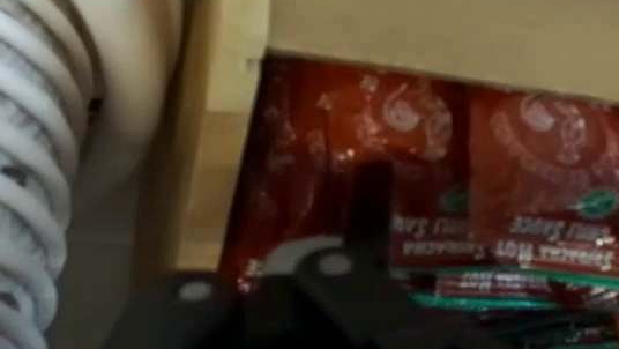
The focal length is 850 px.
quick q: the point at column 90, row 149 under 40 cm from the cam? Yes
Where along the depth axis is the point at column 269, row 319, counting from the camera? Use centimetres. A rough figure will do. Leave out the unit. 12
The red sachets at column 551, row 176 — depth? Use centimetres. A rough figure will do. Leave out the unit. 16
